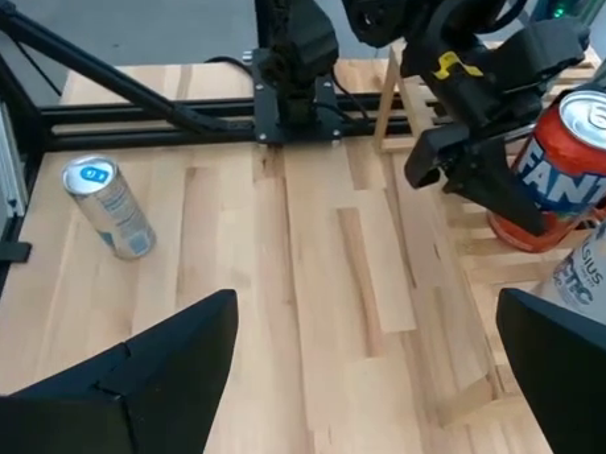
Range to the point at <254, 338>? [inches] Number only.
18.8
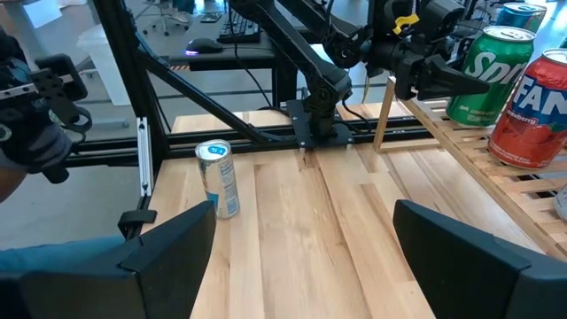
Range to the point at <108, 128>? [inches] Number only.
85.7
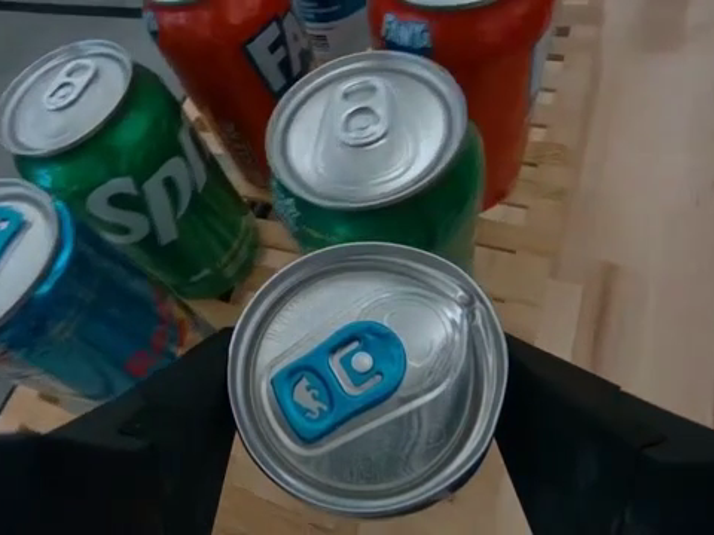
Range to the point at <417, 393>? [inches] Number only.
3.4
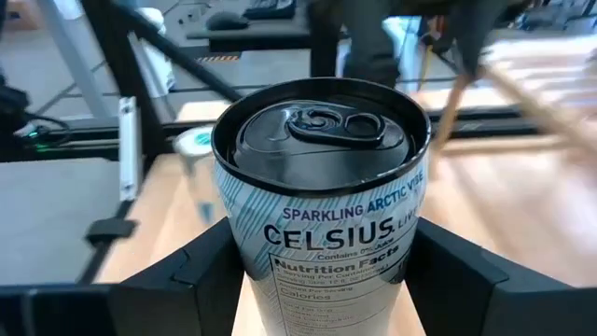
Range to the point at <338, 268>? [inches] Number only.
2.7
